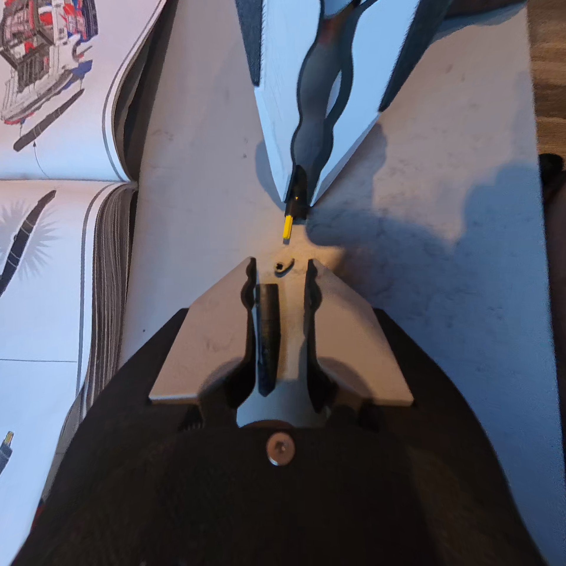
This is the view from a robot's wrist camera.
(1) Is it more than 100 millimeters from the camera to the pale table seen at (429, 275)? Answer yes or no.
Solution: yes
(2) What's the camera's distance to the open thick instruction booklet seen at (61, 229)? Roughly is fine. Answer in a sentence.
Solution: Relative to the camera, the open thick instruction booklet seen at (61, 229) sits at a depth of 141 millimeters.
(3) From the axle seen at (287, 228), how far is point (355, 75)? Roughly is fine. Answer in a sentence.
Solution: The axle seen at (287, 228) and point (355, 75) are 85 millimeters apart.
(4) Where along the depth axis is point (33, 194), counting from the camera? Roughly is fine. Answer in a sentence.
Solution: Along the camera's viewing axis, point (33, 194) is 150 millimeters out.
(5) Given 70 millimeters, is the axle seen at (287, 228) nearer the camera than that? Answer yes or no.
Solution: no
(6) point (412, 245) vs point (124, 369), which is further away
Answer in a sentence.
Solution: Comparing how far point (412, 245) and point (124, 369) are from the camera, the farther is point (412, 245).
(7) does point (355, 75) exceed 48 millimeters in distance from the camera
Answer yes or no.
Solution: yes
